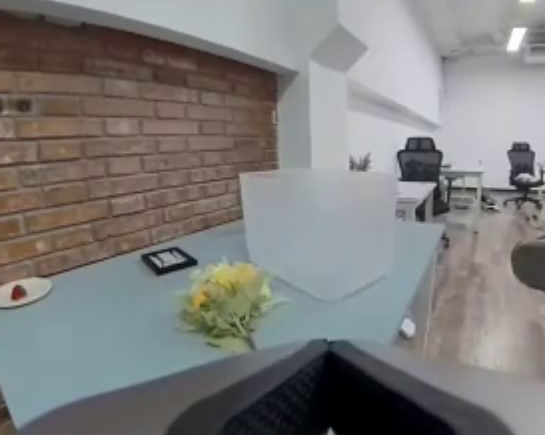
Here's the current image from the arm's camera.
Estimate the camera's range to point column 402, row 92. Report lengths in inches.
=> 108.1 inches
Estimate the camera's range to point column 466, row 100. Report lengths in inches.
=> 182.4 inches
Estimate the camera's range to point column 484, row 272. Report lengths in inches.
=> 80.5 inches
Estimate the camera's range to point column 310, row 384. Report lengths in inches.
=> 3.7 inches
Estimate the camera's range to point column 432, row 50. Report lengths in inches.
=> 160.0 inches
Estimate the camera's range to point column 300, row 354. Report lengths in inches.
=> 3.9 inches
